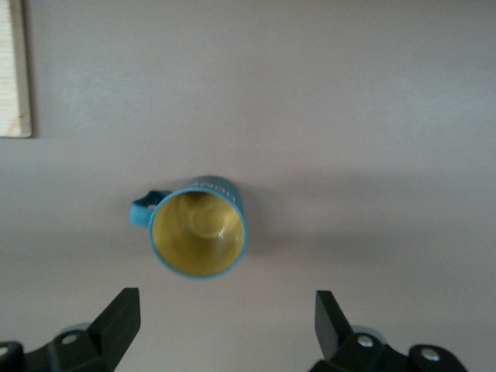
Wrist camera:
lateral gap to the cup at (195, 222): Left by 5 cm.
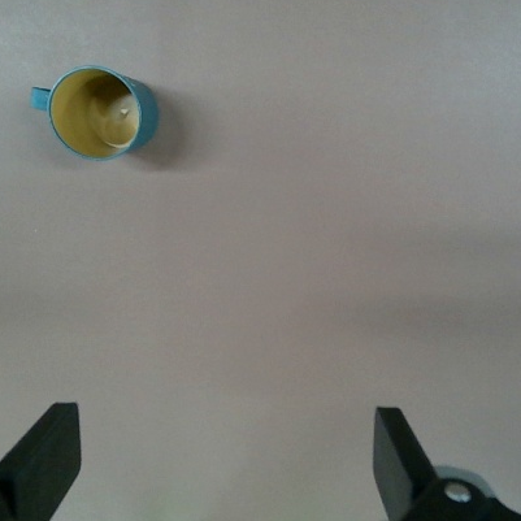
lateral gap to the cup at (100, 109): Left by 16 cm.
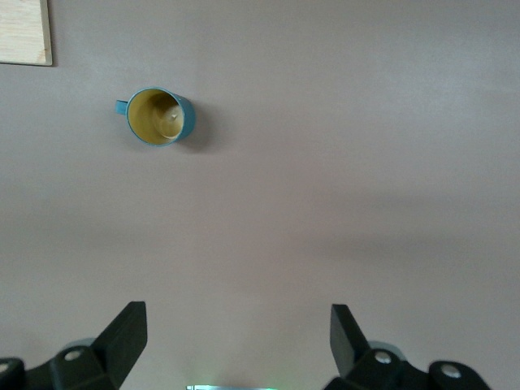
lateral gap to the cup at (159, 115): Left by 16 cm.
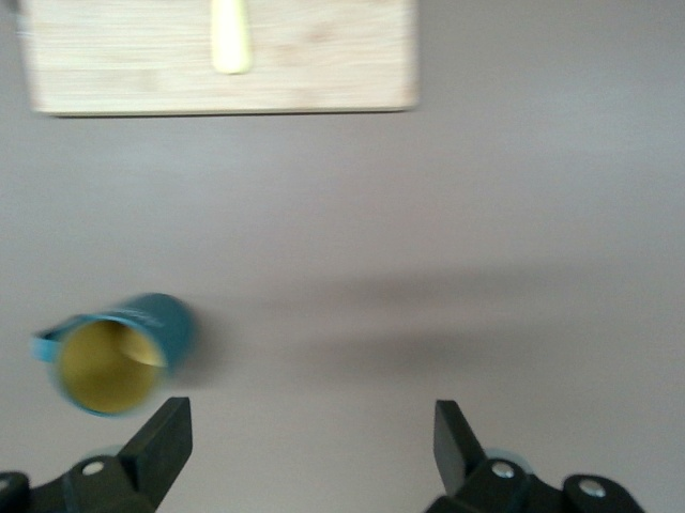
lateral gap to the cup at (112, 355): Left by 20 cm.
